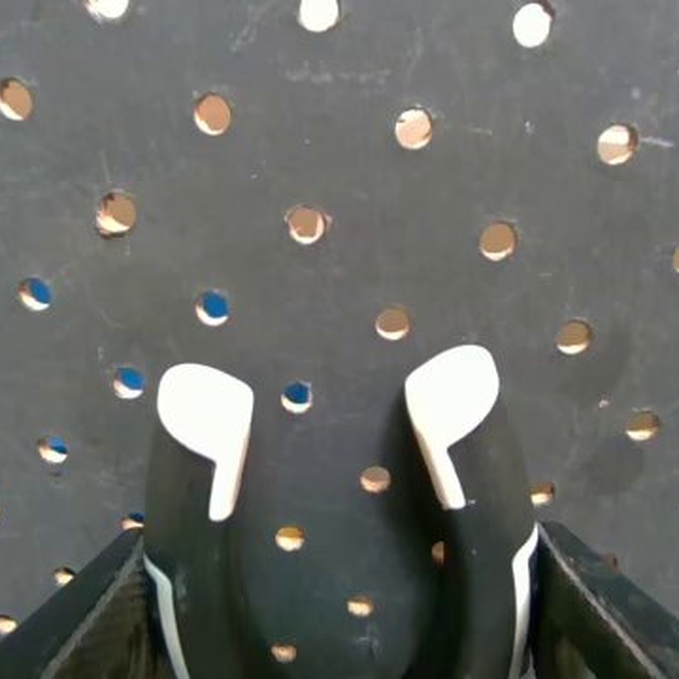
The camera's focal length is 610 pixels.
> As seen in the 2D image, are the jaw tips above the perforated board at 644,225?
No.
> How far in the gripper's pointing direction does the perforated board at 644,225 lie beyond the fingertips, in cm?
I'd say 1.2 centimetres.
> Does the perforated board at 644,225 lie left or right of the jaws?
Right, that's it.
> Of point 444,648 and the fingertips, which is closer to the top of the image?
The fingertips are closer to the top edge than point 444,648.
